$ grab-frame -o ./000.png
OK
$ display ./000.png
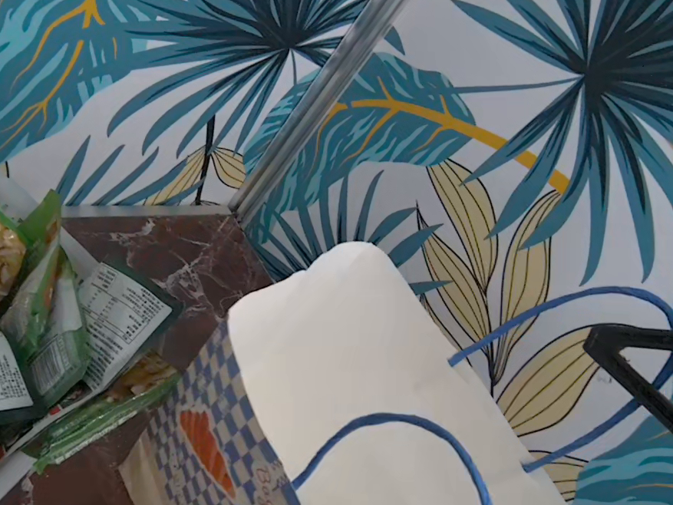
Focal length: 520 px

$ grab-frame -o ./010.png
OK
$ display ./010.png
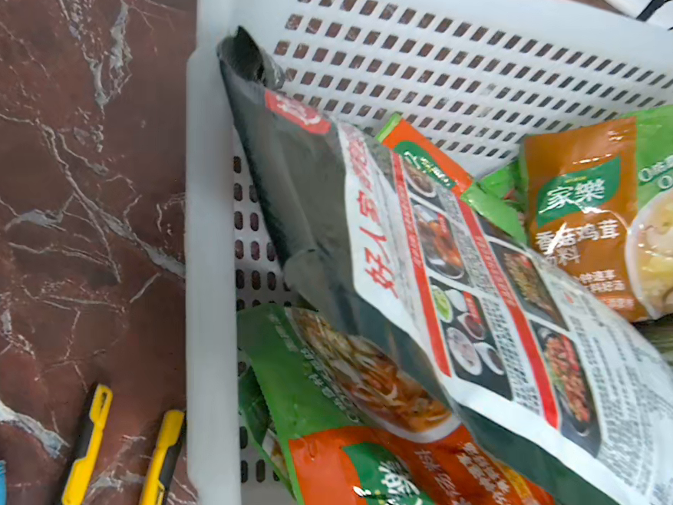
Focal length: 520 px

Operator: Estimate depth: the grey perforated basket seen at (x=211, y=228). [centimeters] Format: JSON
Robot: {"estimate_cm": 17.2}
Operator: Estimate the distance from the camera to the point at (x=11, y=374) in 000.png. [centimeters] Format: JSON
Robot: {"estimate_cm": 32.8}
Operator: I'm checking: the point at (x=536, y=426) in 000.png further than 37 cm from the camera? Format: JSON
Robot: {"estimate": true}
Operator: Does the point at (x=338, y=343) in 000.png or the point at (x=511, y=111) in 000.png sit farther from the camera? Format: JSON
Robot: {"estimate": "point at (x=511, y=111) in 000.png"}
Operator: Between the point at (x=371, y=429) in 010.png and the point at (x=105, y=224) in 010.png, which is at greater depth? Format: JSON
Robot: {"estimate": "point at (x=105, y=224) in 010.png"}
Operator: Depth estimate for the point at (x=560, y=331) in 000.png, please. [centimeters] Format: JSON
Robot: {"estimate_cm": 68.8}
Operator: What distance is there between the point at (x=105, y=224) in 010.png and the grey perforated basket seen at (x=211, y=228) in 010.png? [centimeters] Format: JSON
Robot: {"estimate_cm": 11.2}
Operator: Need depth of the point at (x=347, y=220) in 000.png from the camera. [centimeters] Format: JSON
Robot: {"estimate_cm": 83.7}
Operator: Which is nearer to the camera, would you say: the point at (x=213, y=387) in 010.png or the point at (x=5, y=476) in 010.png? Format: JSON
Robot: {"estimate": "point at (x=213, y=387) in 010.png"}
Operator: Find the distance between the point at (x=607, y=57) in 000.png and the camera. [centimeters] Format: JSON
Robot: {"estimate_cm": 65.4}
